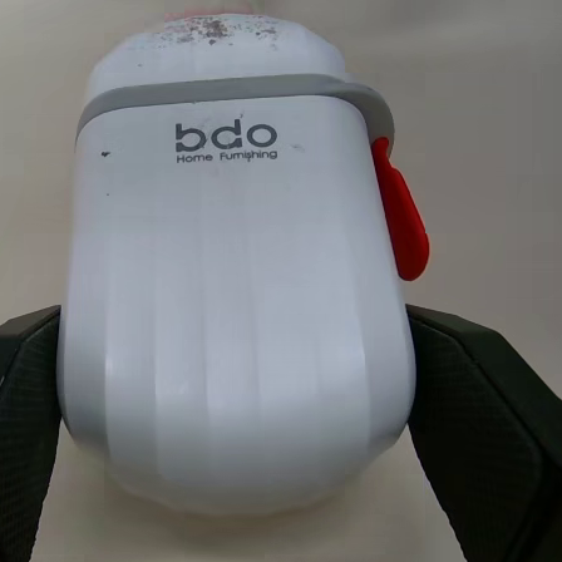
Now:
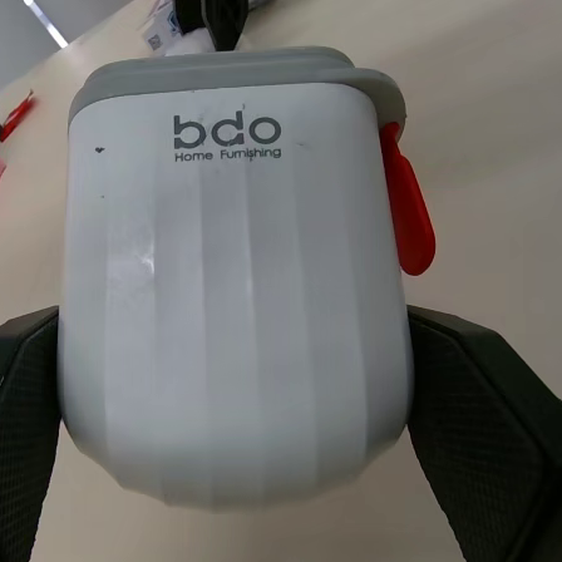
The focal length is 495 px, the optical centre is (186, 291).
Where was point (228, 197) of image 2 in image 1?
moved
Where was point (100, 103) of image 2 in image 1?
moved
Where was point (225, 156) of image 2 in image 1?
moved
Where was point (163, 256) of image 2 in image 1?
moved
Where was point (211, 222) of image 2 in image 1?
moved
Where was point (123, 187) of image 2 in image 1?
moved
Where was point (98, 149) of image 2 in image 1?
moved
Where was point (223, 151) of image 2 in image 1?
moved
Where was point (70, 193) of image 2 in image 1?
moved
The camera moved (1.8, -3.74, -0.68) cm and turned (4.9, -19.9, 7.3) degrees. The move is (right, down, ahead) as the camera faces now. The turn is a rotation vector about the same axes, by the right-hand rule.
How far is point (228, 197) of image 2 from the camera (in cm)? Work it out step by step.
Match in image 1: it moved, so can't triangulate
Depth by eye ≈ 8.2 cm
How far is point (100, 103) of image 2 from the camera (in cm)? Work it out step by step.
Match in image 1: it moved, so can't triangulate
Depth by eye ≈ 9.4 cm
